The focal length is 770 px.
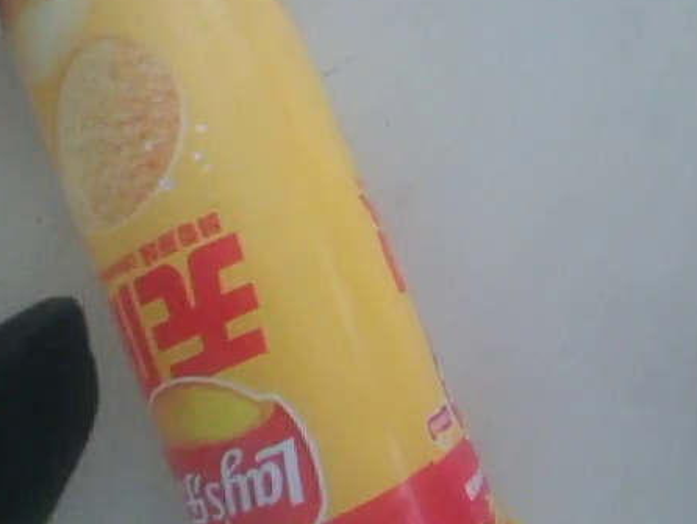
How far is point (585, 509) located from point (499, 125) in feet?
0.37

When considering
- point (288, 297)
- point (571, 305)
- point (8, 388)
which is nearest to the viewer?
point (8, 388)

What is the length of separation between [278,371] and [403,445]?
0.03 m

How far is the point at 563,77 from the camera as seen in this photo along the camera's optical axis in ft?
0.74

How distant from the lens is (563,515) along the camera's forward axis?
219 millimetres

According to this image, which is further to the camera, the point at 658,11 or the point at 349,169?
the point at 658,11

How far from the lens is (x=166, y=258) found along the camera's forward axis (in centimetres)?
16.0

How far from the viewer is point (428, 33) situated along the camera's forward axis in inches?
8.90

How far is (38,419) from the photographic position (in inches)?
4.23

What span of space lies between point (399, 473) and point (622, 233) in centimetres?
10.7

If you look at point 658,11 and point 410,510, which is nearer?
point 410,510

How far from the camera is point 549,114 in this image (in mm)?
224

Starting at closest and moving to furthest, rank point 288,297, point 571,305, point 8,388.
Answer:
point 8,388 → point 288,297 → point 571,305

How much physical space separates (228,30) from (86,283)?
0.10 metres

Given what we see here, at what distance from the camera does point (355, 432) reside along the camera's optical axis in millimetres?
156

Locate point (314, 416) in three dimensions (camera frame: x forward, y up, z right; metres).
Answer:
(0.156, -0.030, -0.006)

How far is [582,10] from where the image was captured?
0.23 m

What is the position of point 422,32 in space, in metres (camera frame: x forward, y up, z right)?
(0.226, 0.069, 0.022)

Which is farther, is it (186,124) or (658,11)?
(658,11)

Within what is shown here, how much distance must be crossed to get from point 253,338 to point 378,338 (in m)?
0.03

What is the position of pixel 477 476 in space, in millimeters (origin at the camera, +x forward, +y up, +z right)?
(172, -47, 29)

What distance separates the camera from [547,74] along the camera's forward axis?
22.5 centimetres

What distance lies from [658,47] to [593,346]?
3.62 inches
